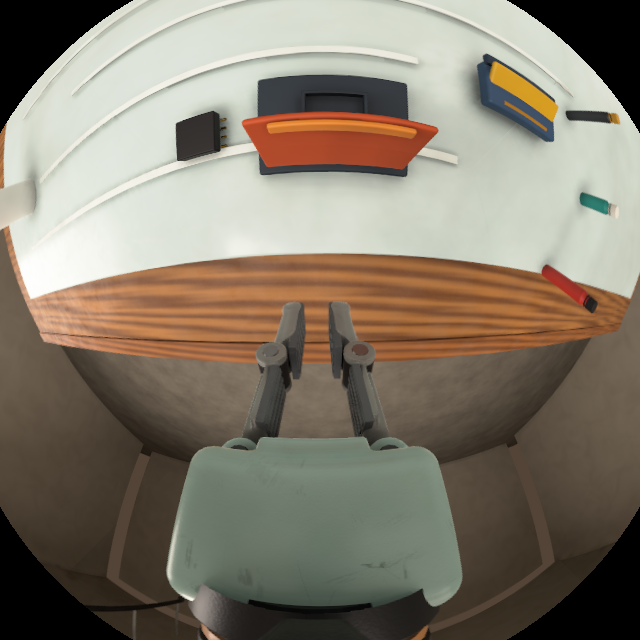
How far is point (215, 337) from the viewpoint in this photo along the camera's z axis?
1.227 feet

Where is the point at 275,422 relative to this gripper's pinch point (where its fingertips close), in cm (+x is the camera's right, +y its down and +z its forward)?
(-1.6, 3.6, -5.1)

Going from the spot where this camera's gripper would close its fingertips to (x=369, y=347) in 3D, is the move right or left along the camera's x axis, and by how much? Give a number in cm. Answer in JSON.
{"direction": "right", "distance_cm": 2.5}

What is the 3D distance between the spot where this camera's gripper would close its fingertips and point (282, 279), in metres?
0.20

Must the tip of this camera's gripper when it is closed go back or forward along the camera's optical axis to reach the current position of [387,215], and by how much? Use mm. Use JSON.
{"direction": "forward", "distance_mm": 99}

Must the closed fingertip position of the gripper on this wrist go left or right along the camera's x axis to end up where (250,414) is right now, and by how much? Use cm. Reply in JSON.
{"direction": "left", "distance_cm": 2.6}

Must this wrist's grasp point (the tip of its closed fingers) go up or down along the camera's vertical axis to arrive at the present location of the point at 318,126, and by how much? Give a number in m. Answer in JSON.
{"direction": "up", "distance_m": 0.131}

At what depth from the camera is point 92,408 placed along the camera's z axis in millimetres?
2087

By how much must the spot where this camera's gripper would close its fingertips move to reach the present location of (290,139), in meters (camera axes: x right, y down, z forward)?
(-0.020, -0.142, -0.008)

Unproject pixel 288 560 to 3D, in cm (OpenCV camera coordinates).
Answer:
(-0.6, 4.9, 2.6)

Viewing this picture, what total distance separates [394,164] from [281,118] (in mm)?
116

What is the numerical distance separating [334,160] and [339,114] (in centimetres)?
7.0

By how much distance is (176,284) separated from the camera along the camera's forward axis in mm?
312

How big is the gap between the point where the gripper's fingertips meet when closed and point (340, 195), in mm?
172

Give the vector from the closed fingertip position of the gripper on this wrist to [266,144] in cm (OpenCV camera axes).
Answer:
(-3.9, -14.2, -0.4)

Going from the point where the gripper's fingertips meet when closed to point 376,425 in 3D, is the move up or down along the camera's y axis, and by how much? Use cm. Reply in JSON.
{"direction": "down", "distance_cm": 3.2}

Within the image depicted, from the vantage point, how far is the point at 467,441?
2.75 meters

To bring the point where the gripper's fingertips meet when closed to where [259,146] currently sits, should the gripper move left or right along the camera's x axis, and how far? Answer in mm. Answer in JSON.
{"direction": "left", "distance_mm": 45}

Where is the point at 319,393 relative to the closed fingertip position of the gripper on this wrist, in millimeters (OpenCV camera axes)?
(-2, 603, 1651)

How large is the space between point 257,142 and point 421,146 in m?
0.13
